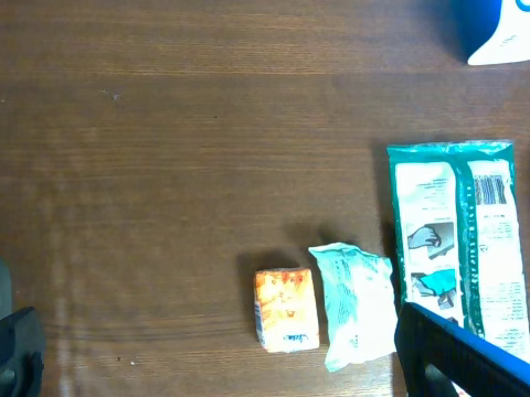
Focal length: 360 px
> Viewed in portrait after an anticlockwise quarter-turn, does the pale green packet seen at <453, 176> lie toward the top or bottom?
(1) bottom
(2) top
2
> Would it be wrong to say the pale green packet seen at <453, 176> is in the left half of the picture?
(1) no
(2) yes
2
